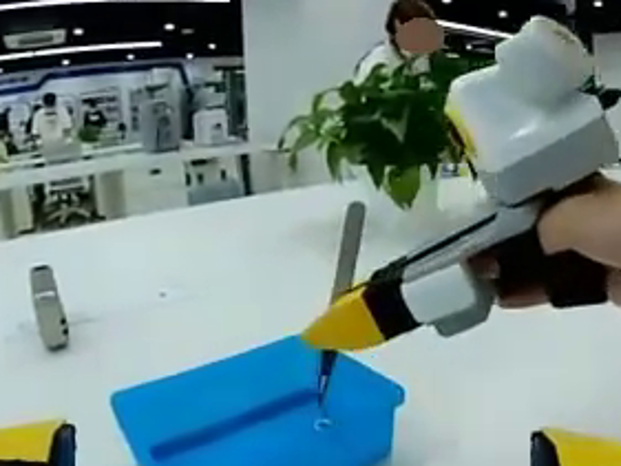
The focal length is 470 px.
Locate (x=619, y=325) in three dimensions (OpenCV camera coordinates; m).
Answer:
(0.338, 0.107, 0.424)

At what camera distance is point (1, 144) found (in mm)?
4445

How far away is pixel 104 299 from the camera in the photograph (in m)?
0.599

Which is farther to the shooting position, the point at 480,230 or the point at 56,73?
the point at 56,73

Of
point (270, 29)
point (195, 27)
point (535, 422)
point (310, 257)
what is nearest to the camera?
point (535, 422)

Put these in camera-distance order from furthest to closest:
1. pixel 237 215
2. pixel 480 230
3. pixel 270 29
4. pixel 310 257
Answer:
pixel 270 29, pixel 237 215, pixel 310 257, pixel 480 230

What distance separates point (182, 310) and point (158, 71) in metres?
5.112

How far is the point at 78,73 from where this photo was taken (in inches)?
185.00

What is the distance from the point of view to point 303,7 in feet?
9.501

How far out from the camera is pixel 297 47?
10.021ft

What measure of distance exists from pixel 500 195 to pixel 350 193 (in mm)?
1058

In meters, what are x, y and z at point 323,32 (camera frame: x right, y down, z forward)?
(0.091, -1.369, 2.974)

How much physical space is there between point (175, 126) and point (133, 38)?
89.86 inches

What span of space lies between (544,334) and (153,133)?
127.62 inches

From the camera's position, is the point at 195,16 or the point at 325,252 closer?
the point at 325,252

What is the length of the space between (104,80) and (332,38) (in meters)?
3.166

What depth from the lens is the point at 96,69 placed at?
476.7cm

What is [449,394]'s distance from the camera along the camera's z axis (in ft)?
1.182

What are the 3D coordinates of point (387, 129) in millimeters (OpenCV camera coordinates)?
(128, -171, 750)

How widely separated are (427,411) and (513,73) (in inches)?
10.41

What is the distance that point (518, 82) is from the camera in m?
0.180

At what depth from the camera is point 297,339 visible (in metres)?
0.371

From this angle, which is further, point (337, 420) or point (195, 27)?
point (195, 27)
